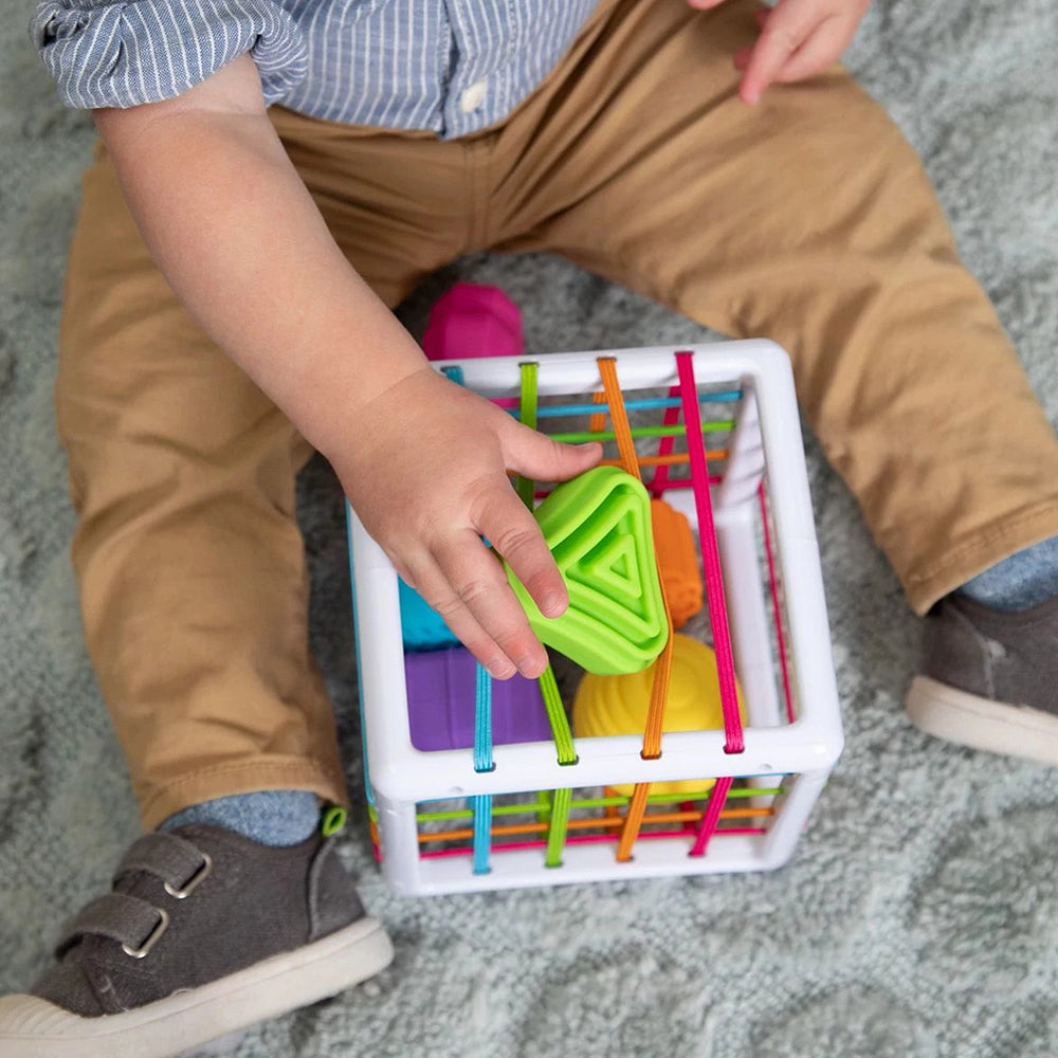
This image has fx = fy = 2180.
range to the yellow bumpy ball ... 718 mm
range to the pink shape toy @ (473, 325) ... 800 mm
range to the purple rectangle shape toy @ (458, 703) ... 737 mm
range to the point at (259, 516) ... 779 mm
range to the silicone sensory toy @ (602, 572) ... 660 mm
